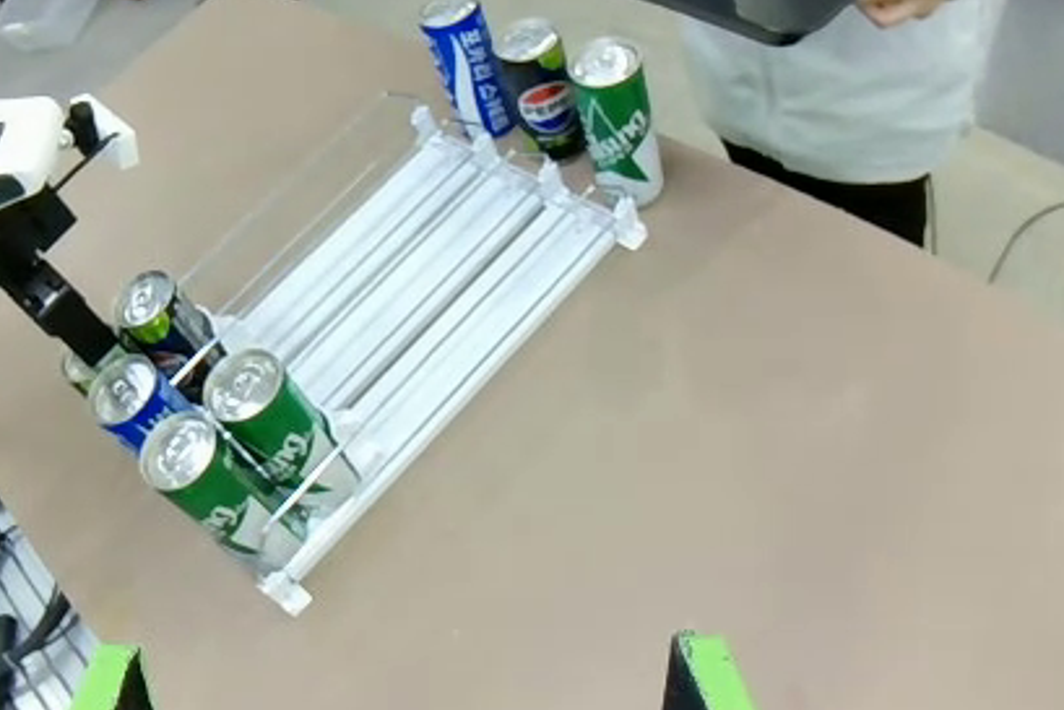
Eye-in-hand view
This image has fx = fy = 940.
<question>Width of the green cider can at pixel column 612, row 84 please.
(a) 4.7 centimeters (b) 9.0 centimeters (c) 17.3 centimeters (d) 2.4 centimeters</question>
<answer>(a) 4.7 centimeters</answer>
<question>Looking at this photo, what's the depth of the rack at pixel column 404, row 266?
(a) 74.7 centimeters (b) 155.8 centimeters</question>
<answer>(a) 74.7 centimeters</answer>
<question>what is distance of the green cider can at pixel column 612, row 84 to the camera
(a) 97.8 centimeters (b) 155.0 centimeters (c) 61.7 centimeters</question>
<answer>(c) 61.7 centimeters</answer>
